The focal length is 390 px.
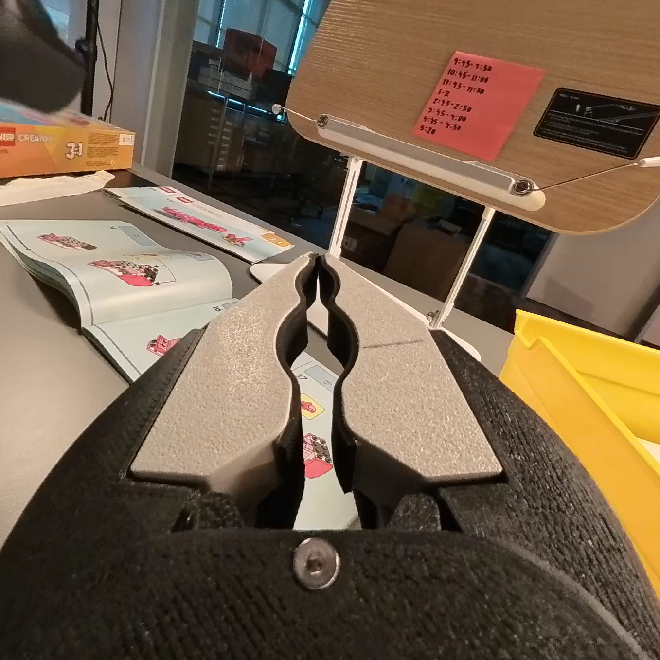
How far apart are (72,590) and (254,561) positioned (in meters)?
0.024

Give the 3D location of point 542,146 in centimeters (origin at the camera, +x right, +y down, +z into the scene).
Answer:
(16.3, -14.4, 29.1)

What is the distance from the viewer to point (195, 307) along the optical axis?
1.015ft

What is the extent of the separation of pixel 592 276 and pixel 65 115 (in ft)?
13.086

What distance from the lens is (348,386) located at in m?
0.082

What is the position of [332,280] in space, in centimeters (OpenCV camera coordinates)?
(0.1, -1.6, 11.7)

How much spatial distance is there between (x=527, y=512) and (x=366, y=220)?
3.073m

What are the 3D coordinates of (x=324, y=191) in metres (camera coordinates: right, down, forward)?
(-0.061, -1.590, 4.257)

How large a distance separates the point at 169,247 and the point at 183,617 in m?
0.408

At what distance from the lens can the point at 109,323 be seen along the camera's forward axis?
25.8cm

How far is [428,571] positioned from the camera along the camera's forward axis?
5.3 centimetres

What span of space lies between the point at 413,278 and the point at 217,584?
2892 mm

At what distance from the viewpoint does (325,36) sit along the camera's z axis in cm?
37.5

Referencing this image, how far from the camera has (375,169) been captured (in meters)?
4.774

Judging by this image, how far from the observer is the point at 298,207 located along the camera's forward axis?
13.271ft

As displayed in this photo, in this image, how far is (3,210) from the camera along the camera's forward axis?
0.354 meters

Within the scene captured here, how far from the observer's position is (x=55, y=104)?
0.118 meters
